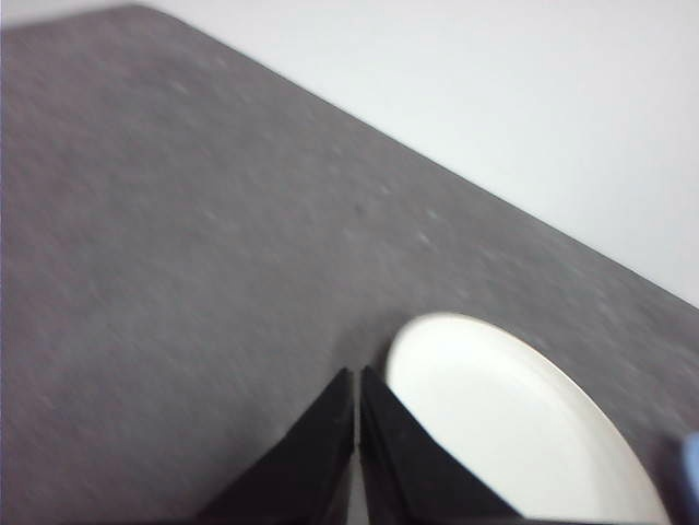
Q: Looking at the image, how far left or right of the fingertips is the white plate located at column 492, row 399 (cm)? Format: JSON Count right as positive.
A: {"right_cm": 9.6}
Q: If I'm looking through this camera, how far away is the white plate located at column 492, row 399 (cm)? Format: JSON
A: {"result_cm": 35.9}
